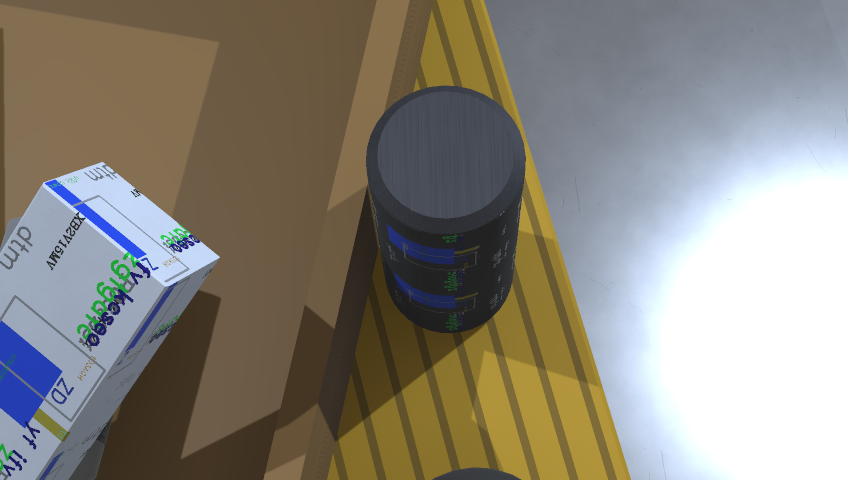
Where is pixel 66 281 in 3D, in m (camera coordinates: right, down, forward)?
(-0.109, 0.013, 0.438)

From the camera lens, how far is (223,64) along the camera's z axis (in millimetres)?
628

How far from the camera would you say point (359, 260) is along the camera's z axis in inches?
21.59

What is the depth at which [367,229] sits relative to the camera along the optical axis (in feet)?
1.822

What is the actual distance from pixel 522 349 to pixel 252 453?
11.7 centimetres

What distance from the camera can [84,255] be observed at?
0.434 meters

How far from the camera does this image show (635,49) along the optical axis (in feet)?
4.665

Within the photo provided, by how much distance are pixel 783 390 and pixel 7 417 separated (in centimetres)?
97.4

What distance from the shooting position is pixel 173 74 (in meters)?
0.627

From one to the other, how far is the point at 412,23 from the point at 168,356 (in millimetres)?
168

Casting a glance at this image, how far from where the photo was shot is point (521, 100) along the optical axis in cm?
140.8

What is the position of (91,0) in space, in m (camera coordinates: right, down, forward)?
(-0.148, -0.107, 0.640)

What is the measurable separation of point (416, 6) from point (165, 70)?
0.122 m

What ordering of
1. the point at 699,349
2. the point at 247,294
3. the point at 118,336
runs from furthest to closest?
the point at 699,349 → the point at 247,294 → the point at 118,336

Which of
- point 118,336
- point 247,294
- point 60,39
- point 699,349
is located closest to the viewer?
point 118,336

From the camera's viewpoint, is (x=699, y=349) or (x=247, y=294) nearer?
(x=247, y=294)

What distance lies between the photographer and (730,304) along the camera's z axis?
133.6 cm

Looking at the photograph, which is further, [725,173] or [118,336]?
[725,173]

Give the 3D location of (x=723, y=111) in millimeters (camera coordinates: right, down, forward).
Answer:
(292, -125, 1398)

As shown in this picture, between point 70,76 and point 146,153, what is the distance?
2.02 inches

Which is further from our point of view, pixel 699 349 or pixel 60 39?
pixel 699 349

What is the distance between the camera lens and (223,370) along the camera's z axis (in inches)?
23.01

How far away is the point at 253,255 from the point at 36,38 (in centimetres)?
14.3
